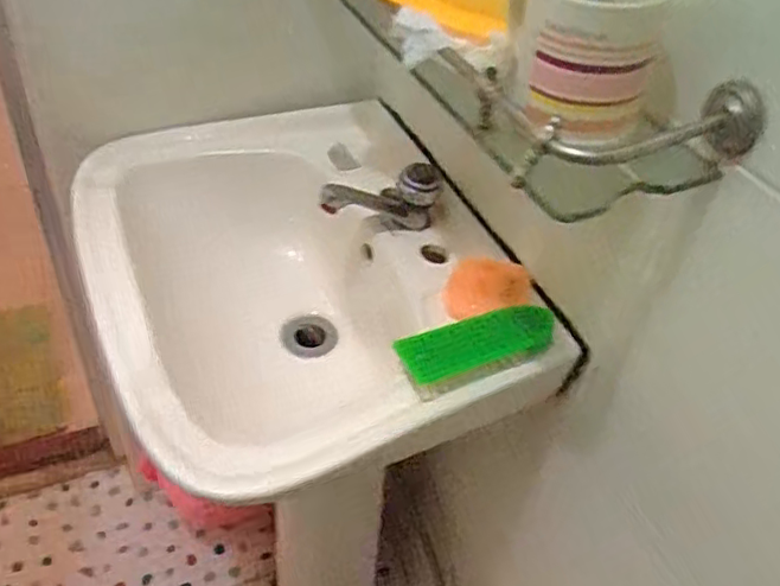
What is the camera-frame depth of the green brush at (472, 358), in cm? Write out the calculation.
Edges: (405, 372), (554, 325)
Physical size across the line of sight ~ 13.0 cm
Size in the image = sqrt((554 - 405)**2 + (372 - 325)**2) = 156 px
Focal length ~ 690 px
Distance from the camera = focal length * physical size / size in the image = 690 * 13.0 / 156 = 57.5 cm
